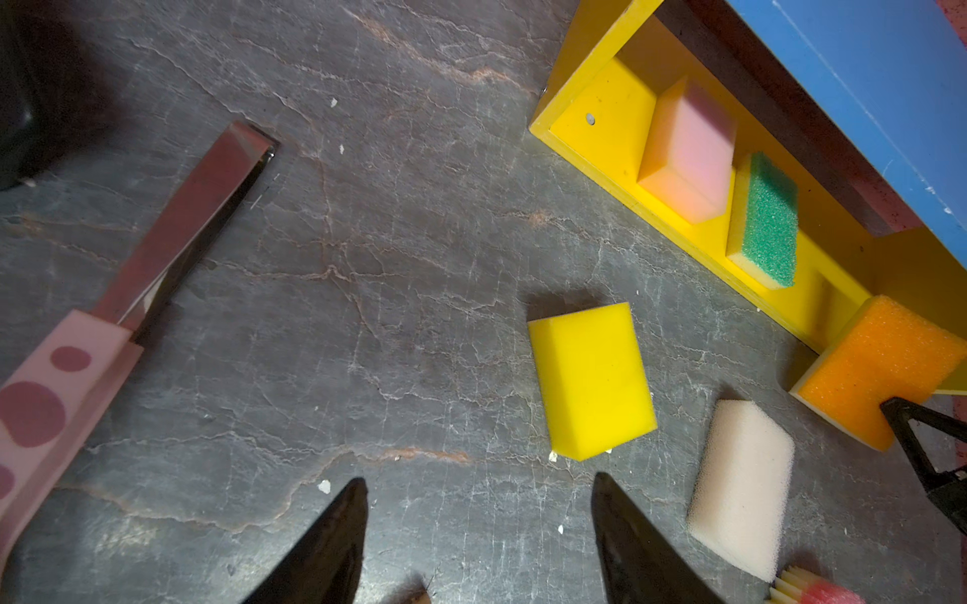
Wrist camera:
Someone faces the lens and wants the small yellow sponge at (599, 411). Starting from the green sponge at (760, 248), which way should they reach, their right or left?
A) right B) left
A)

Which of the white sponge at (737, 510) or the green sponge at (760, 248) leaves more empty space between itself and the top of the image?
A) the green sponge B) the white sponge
B)

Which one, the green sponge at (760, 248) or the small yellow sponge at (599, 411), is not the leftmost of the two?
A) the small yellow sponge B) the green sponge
B)

